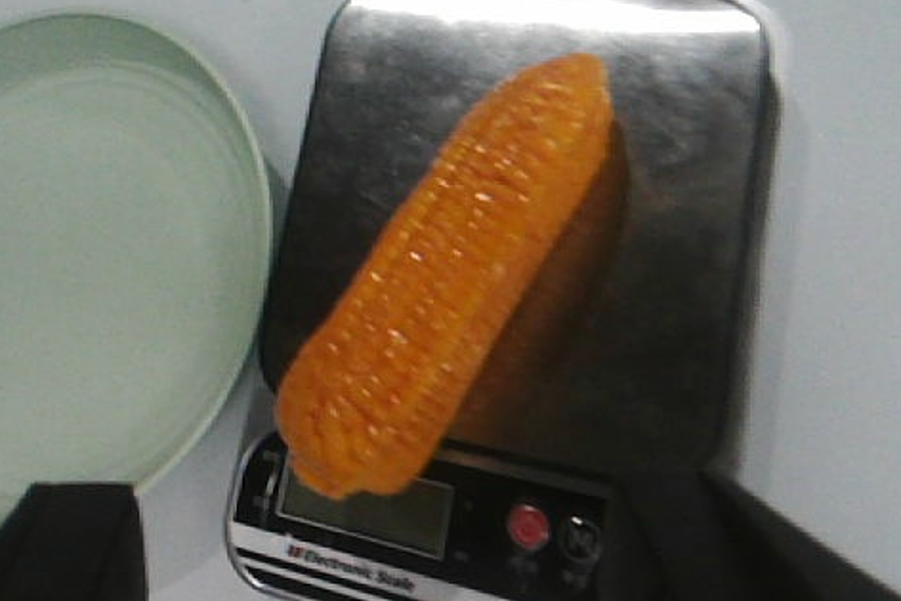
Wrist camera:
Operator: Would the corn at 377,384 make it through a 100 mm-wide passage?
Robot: Yep.
